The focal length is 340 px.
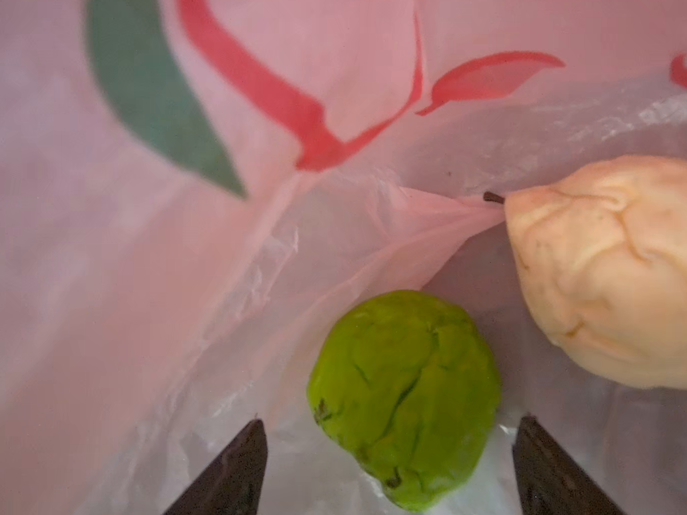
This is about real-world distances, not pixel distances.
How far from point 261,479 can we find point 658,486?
127 millimetres

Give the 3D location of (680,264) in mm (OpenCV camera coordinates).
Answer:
(88, 2, 78)

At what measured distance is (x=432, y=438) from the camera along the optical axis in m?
0.11

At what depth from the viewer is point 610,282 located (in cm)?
8.6

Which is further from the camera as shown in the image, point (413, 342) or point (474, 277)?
point (474, 277)

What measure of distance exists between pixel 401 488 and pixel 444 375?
0.04 meters

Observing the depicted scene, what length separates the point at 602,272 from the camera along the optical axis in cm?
8.7

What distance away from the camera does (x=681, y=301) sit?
0.08 m

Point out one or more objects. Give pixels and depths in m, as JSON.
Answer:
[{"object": "pale beige lumpy fruit", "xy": [662, 272], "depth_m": 0.080}, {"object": "green speckled fruit", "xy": [403, 397], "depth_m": 0.113}]

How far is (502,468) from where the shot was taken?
0.13 meters

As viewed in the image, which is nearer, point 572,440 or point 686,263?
point 686,263

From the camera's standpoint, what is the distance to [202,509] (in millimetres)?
71

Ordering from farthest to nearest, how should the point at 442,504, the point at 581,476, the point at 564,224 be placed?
the point at 442,504 → the point at 564,224 → the point at 581,476

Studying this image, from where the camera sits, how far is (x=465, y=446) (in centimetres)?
11.0

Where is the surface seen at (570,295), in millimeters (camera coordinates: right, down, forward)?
(68, 11, 94)

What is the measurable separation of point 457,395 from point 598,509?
0.05m

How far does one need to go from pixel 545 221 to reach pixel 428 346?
55 mm

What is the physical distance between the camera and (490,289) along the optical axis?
0.16 metres
